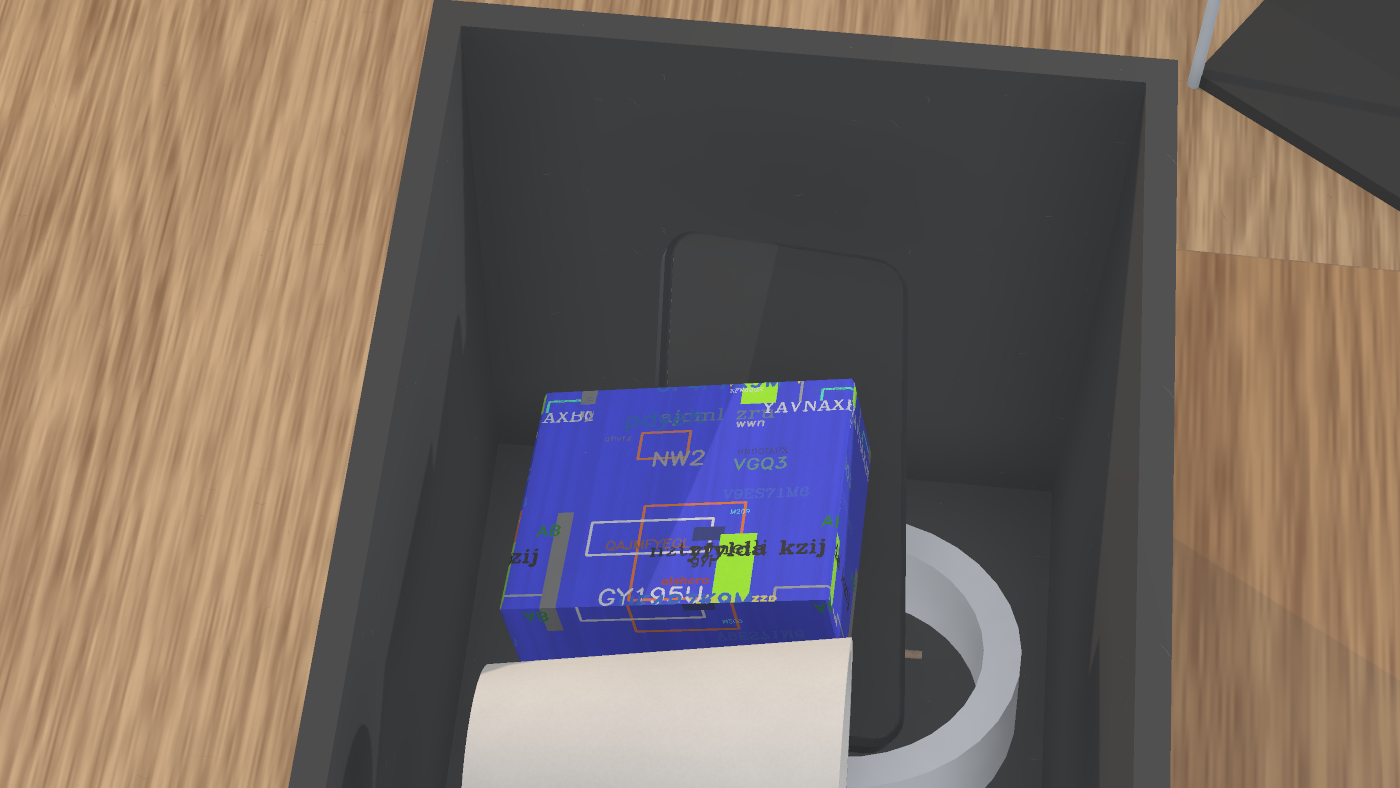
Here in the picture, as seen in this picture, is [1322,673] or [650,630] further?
[1322,673]

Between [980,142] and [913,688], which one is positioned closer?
[980,142]

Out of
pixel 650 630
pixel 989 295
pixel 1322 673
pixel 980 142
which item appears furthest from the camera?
pixel 1322 673

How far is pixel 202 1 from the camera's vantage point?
2142mm

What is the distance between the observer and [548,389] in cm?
93.4

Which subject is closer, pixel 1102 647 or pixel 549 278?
pixel 1102 647

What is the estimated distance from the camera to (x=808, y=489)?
74.4 cm

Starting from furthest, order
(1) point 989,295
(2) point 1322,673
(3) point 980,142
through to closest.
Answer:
(2) point 1322,673
(1) point 989,295
(3) point 980,142

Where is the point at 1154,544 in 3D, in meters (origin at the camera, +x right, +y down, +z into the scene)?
(0.109, 0.036, 0.700)

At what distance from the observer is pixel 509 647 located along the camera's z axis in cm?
92.6

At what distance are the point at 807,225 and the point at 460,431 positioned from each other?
11.9 centimetres

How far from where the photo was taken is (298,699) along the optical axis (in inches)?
72.60

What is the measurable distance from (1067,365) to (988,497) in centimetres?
7.8

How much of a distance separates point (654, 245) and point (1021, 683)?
18.8cm

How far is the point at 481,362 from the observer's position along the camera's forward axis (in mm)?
898

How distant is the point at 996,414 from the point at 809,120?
158 millimetres

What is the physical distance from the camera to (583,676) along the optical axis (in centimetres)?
69.0

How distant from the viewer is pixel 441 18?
2.569 ft

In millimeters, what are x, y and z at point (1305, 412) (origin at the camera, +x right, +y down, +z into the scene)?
(203, 6, 980)

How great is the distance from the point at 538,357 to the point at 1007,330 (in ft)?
0.488

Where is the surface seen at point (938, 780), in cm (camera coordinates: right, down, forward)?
(6.1, 9.9, 75.1)

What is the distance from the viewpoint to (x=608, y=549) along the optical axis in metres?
0.743

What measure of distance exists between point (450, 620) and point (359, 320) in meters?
1.137
